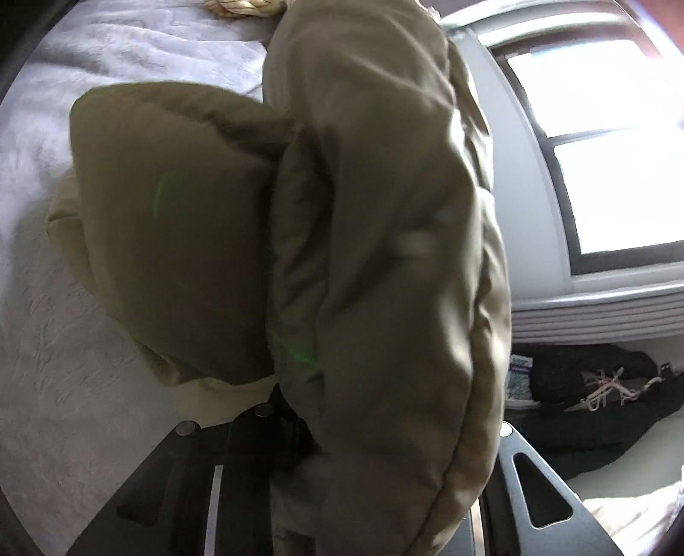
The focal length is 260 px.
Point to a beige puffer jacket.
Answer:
[376, 213]

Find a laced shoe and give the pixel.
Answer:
[599,385]

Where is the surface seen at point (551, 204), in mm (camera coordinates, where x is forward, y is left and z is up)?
(829, -889, 379)

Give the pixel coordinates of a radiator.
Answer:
[599,312]

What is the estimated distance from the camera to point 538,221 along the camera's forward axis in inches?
34.87

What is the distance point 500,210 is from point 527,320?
1.635 ft

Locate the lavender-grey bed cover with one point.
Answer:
(86,385)

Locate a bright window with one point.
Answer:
(606, 170)

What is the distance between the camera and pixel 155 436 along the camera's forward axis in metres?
0.16

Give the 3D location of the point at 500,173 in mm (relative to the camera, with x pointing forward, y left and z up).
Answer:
(953, -703, 535)

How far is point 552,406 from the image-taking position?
841mm

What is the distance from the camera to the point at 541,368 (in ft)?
2.90

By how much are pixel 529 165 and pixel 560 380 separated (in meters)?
0.96

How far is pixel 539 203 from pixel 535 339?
0.59m

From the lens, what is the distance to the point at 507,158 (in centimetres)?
91.3

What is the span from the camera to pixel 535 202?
0.88m

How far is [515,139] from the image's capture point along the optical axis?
86.3cm

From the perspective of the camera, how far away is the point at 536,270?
0.92m

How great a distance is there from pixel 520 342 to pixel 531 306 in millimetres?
171
